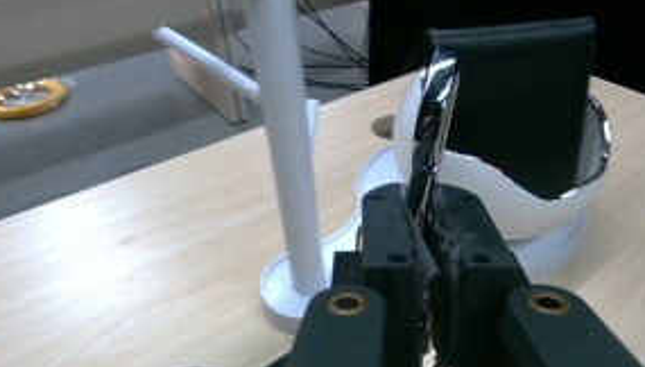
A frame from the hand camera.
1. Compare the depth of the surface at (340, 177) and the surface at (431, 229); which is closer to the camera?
the surface at (431, 229)
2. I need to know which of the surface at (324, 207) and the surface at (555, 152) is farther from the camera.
the surface at (324, 207)
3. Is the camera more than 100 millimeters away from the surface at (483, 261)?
no
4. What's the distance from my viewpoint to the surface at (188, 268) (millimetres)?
329 millimeters
